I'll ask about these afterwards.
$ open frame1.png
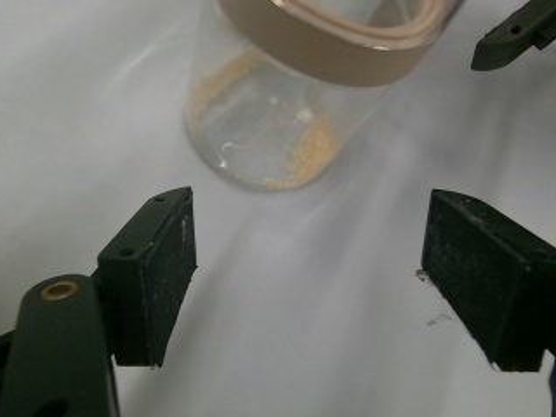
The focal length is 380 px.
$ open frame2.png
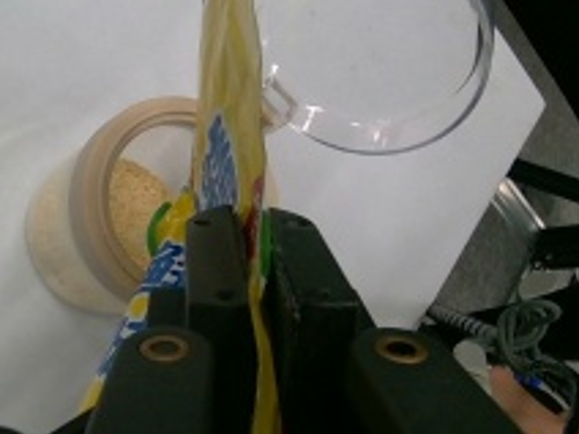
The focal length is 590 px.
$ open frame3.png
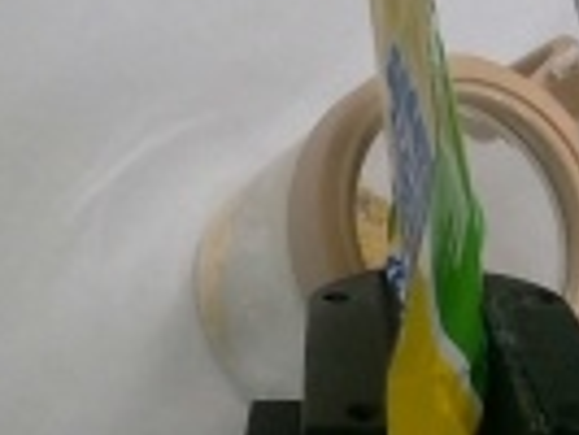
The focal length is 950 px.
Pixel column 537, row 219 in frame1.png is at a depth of 0.24 m.
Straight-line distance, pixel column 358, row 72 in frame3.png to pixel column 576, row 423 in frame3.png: 0.25 m.
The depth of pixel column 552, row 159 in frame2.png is 1.66 m.
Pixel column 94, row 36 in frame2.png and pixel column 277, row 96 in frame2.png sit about 0.13 m from each other.
